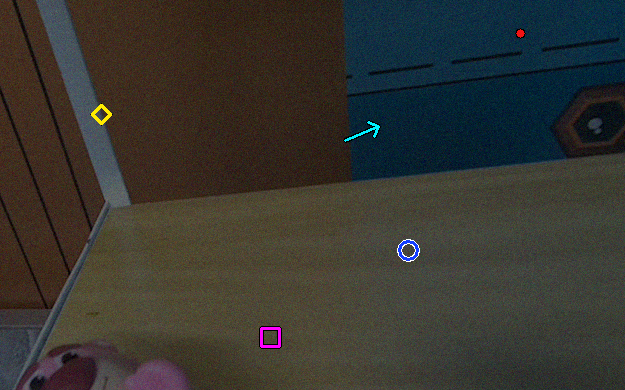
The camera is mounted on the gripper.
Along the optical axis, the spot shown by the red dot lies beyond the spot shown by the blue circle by 14cm.
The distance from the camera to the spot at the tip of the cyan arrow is 37cm.
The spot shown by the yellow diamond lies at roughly 22cm from the camera.
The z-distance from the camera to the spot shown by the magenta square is 17cm.
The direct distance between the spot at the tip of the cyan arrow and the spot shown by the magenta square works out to 22cm.
